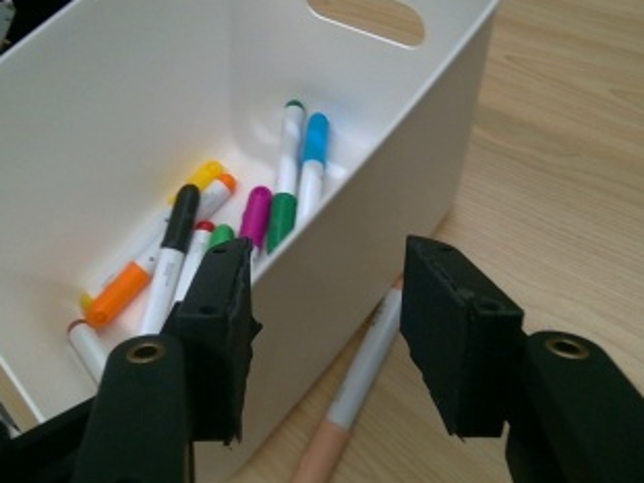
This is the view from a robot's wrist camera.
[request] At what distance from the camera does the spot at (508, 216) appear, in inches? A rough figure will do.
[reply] 11 inches.
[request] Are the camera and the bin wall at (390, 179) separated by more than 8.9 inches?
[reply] No.
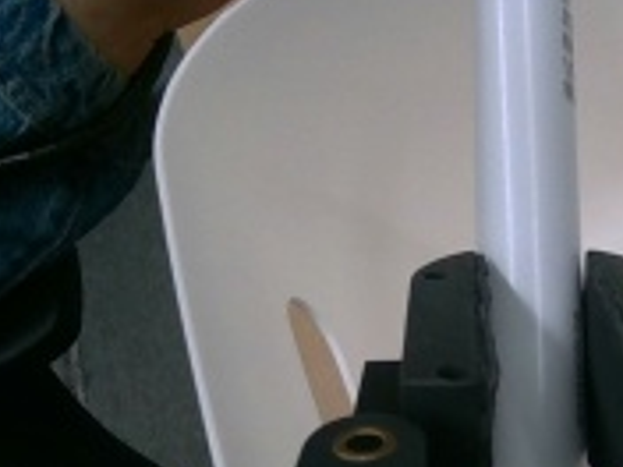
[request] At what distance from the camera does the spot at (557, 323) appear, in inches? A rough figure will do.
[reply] 4 inches.
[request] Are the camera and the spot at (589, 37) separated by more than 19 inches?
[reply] No.
